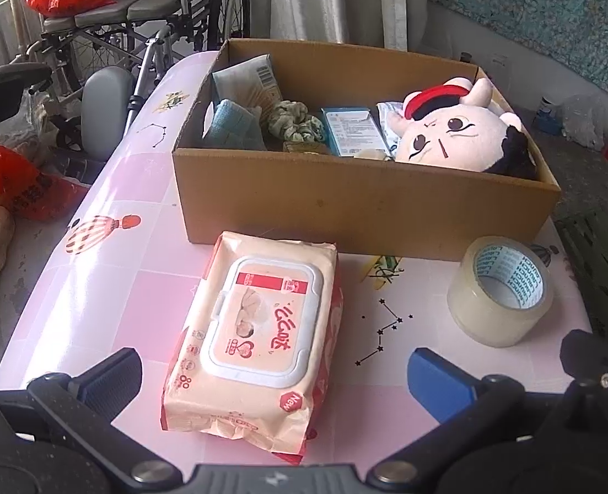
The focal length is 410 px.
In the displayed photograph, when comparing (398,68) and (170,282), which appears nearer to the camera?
(170,282)

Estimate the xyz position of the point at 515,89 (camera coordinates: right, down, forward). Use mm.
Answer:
(1000, -739, 1648)

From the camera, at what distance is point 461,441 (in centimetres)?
7.0

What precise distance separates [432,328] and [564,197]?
1324 mm

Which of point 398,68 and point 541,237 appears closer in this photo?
point 541,237

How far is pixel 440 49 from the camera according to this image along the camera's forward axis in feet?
4.755

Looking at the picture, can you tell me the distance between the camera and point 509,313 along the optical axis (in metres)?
0.334

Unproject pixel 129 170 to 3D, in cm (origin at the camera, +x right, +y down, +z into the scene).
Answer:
(-22.5, -10.1, 49.4)

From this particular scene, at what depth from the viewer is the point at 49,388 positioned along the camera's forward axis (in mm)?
80

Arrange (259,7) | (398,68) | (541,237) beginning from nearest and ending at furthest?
(541,237) < (398,68) < (259,7)

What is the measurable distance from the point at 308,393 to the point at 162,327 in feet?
0.515

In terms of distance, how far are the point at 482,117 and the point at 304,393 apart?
0.326 meters

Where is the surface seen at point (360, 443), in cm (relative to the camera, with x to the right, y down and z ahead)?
(4.7, 15.4, 29.7)

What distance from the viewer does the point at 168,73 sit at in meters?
0.696

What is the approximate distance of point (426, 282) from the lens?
40.8cm

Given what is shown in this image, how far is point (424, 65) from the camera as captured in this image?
1.766ft

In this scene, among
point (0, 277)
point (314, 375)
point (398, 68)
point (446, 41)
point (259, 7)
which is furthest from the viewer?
point (446, 41)

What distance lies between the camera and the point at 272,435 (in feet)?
0.875

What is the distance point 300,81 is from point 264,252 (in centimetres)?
32.2

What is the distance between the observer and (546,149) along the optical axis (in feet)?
5.026

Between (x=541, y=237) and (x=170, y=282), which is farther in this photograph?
(x=541, y=237)

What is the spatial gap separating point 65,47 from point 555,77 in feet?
6.698

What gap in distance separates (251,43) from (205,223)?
295 mm
